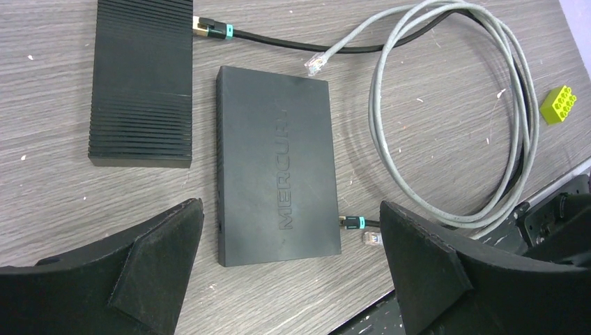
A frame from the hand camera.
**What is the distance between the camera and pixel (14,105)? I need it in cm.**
20.3

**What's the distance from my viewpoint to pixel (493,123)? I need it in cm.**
41.5

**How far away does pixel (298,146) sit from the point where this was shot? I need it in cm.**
25.8

